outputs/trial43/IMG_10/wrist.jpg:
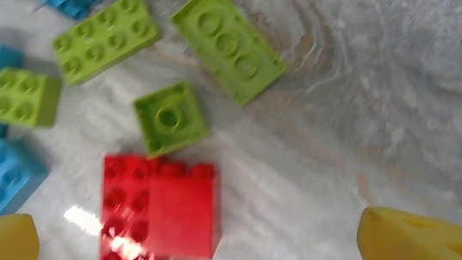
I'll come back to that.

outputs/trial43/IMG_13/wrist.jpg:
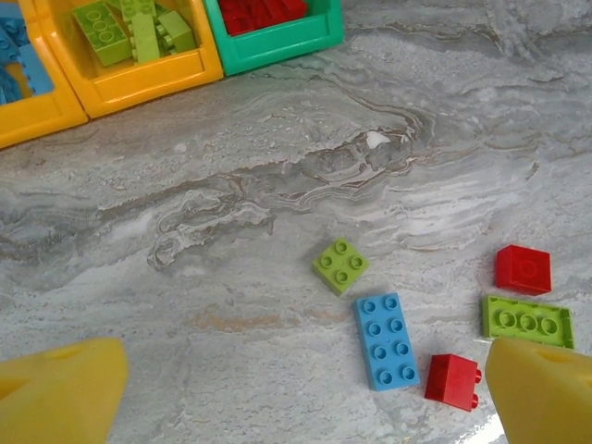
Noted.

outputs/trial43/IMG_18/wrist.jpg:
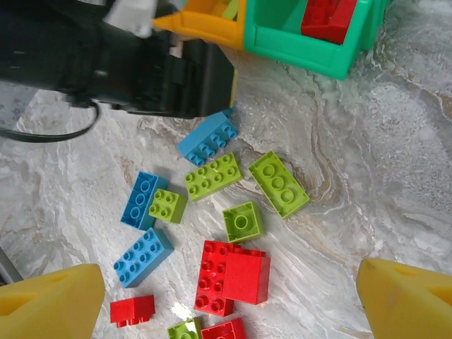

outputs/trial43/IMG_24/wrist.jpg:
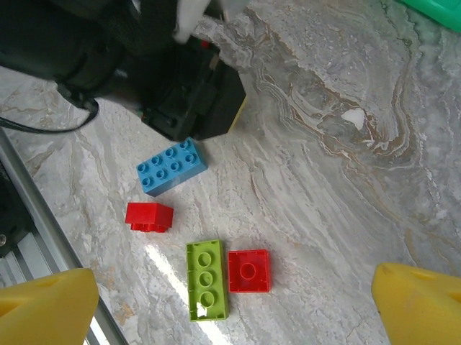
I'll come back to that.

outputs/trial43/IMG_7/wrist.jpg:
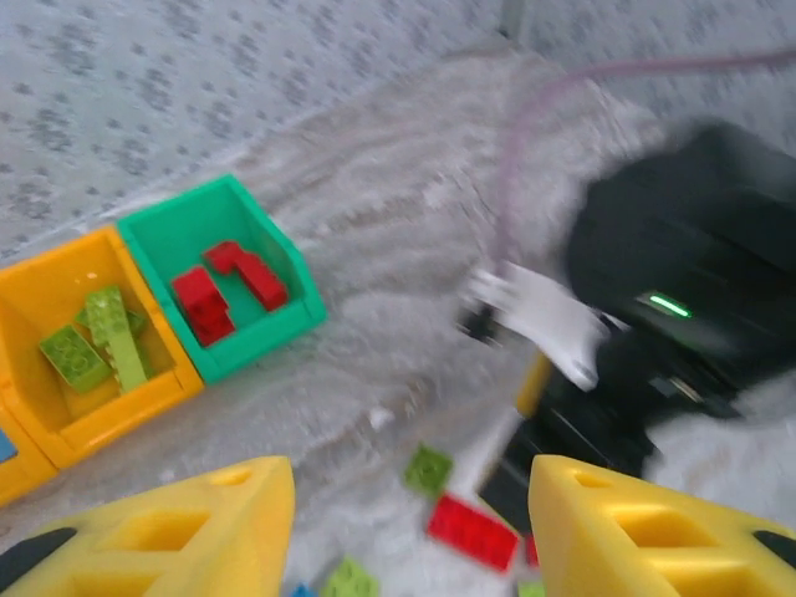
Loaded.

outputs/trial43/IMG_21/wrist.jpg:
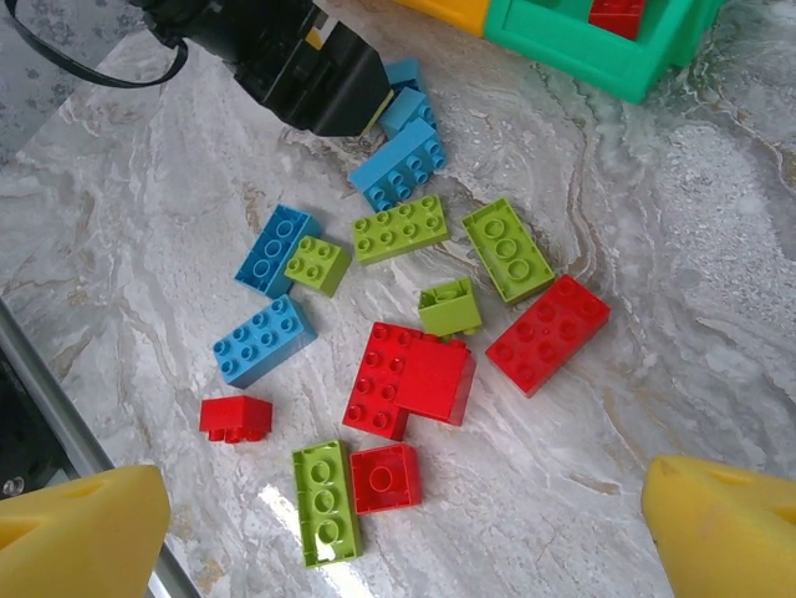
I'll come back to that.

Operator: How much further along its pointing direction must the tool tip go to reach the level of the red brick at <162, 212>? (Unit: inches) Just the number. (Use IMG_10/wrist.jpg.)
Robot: 2.1
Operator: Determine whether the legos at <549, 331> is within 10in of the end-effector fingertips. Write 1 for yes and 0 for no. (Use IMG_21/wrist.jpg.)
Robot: 1
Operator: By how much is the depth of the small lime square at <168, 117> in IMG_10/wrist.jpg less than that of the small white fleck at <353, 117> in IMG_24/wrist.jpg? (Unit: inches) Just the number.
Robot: 3.0
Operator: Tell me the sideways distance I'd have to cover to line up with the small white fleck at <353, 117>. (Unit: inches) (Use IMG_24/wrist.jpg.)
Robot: 4.4 to the right
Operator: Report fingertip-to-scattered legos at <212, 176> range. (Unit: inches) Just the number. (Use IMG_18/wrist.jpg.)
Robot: 8.3
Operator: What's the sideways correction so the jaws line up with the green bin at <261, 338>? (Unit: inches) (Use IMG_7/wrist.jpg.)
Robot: 5.1 to the left
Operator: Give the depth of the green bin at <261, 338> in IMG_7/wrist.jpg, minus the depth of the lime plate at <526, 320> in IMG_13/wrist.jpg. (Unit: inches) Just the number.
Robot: 6.0
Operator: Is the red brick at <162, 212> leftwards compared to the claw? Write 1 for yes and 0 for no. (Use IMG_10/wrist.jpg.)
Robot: 1
